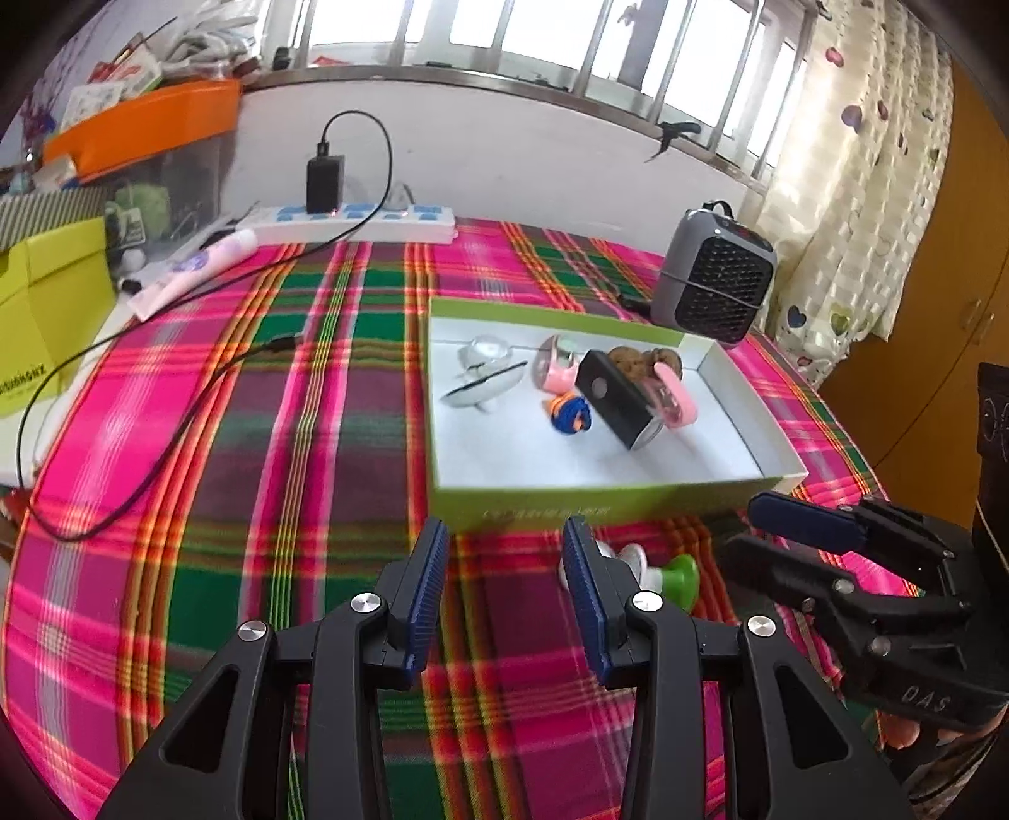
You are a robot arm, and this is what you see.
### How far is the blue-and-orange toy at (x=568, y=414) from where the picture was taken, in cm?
22

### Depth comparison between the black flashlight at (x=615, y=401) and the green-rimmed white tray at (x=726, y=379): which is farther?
green-rimmed white tray

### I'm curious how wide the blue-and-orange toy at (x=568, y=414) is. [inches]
1

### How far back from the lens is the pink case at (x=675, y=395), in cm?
24

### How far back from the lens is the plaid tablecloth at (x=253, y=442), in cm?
17

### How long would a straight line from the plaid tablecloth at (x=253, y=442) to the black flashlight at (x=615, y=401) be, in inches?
8

